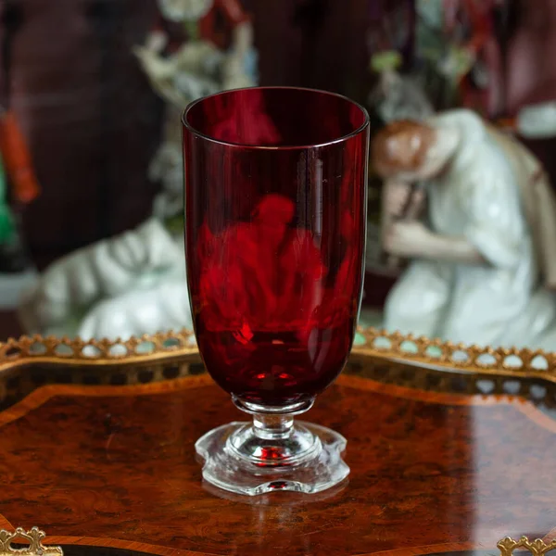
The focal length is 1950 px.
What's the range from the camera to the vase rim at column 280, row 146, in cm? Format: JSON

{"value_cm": 75.4}

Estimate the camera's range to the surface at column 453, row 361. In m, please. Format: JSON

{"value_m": 0.886}

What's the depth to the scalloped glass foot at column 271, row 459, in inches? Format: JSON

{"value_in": 32.0}

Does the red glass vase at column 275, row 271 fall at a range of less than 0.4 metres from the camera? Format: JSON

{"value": false}

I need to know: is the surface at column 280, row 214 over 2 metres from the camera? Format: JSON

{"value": false}

